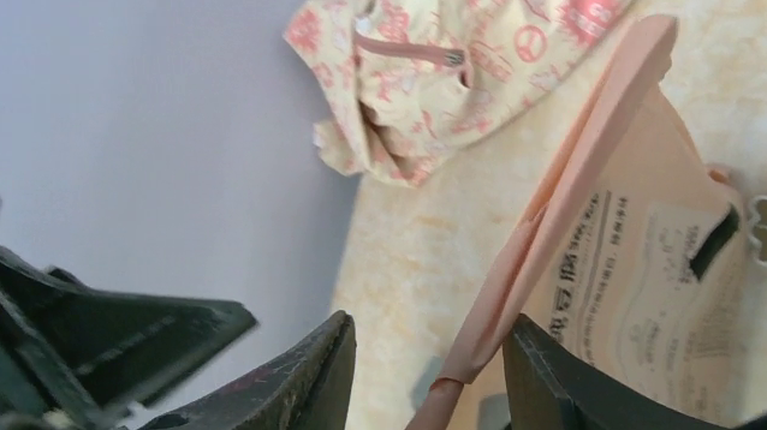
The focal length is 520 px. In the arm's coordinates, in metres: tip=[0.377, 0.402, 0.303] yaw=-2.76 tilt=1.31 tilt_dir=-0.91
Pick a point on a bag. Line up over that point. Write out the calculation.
Bag: pixel (439, 42)
Spot straight below the gripper: (667, 364)
Error right in the picture ≈ -0.186 m
Error up in the picture ≈ 0.320 m
Picture right, in the arm's axes = (cos(yaw), sin(yaw)) = (cos(-2.76), sin(-2.76)) = (-0.928, -0.372)
Picture up, in the arm's axes = (-sin(yaw), cos(yaw)) = (0.372, -0.928)
Move = error right × picture right + error up × picture up = -0.186 × (-0.928, -0.372) + 0.320 × (0.372, -0.928) = (0.292, -0.228) m
Target = tip + move = (0.377, 0.402) + (0.292, -0.228) = (0.669, 0.174) m
Length of the move = √(0.292² + (-0.228)²) = 0.370 m
Lined up to begin with (within 0.02 m)? 0.370 ≥ 0.02, so no
